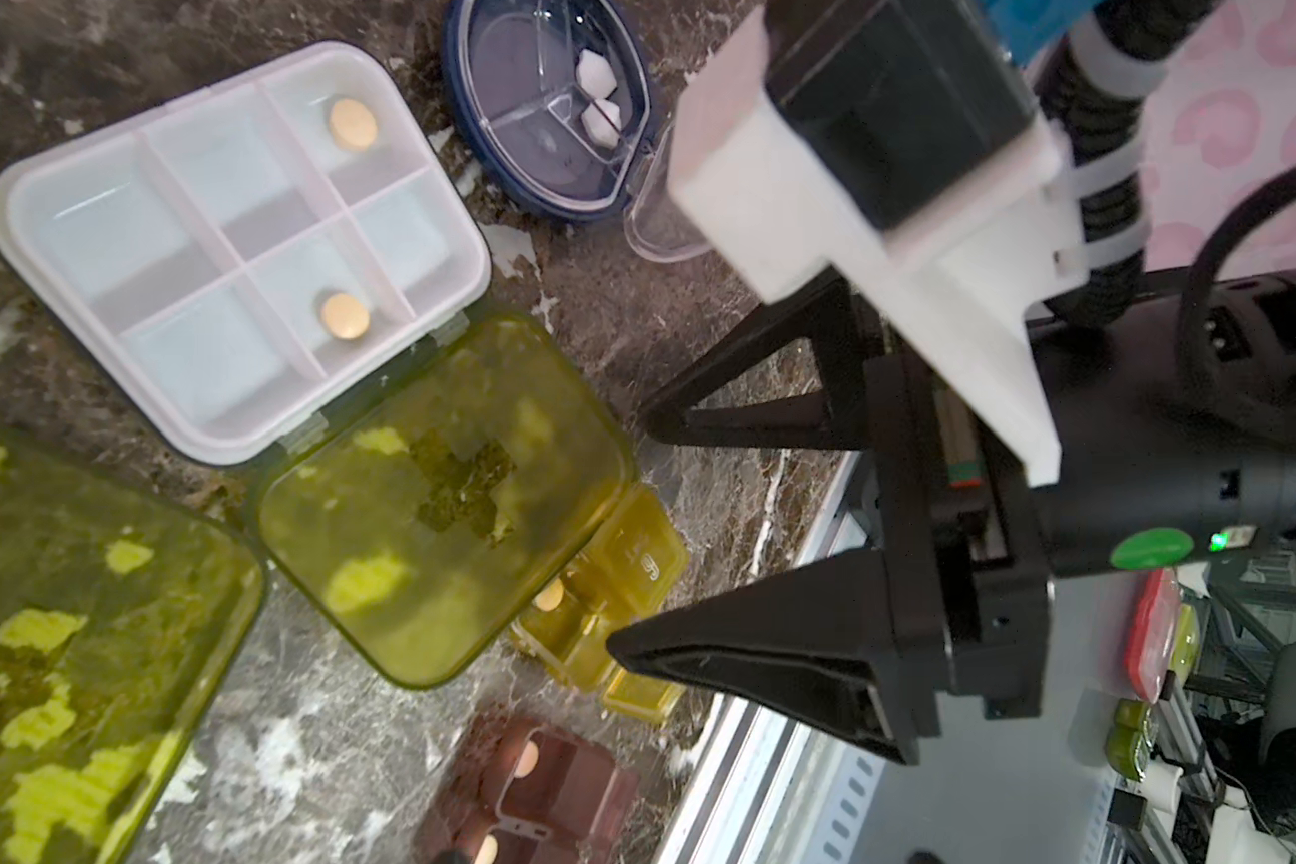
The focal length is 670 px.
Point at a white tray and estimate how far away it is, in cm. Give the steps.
Location: (182, 229)
Opposite edges: (83, 343), (413, 120)
Span in pixels = √((413 - 83)² + (343 - 120)²) = 398 px
Real span ≈ 9.3 cm
Depth = focal length × real span / span in pixels = 670 × 9.3 / 398 = 15.7 cm
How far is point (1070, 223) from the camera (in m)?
0.118
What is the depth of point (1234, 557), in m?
0.145
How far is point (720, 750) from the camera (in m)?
0.294
